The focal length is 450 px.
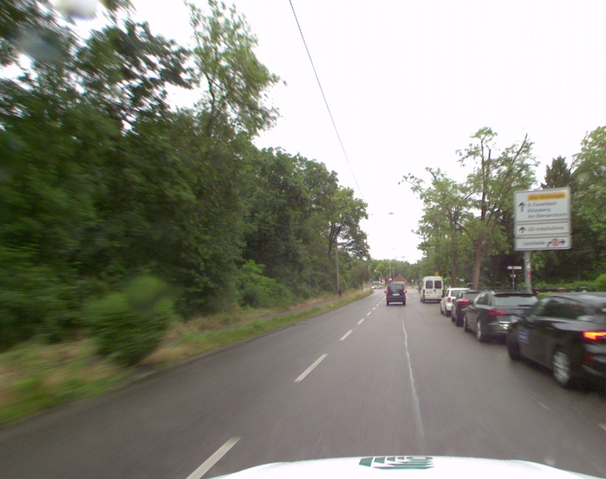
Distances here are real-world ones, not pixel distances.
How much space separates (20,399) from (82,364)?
1.37 m

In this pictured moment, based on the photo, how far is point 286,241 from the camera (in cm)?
4508

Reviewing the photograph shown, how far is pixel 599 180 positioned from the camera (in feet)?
107

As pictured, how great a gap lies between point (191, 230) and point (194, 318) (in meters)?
4.17

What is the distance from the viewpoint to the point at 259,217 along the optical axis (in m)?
42.9

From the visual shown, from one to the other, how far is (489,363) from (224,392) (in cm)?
485

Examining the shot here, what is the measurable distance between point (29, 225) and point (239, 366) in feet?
35.3

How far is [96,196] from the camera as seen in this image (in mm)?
22111

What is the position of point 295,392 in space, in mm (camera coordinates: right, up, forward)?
(-82, -2225, 6586)

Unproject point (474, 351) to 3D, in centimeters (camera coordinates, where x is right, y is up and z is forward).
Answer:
(395, -253, 964)

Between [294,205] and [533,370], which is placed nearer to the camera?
[533,370]

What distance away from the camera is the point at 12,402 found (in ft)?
21.7

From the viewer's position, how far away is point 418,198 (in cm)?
3926

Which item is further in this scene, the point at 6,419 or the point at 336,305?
the point at 336,305

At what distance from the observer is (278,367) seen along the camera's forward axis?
896 centimetres

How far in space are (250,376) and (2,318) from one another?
30.6 ft

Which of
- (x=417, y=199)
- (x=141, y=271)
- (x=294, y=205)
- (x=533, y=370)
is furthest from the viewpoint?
(x=294, y=205)

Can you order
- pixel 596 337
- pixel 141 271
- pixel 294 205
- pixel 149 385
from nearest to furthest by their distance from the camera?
pixel 596 337
pixel 149 385
pixel 141 271
pixel 294 205

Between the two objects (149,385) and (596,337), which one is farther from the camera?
(149,385)

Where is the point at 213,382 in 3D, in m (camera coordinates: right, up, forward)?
(-1.46, -2.41, 7.88)

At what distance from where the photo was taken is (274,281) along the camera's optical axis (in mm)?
43183

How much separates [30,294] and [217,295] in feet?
36.4

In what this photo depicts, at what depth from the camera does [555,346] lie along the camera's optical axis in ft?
20.7
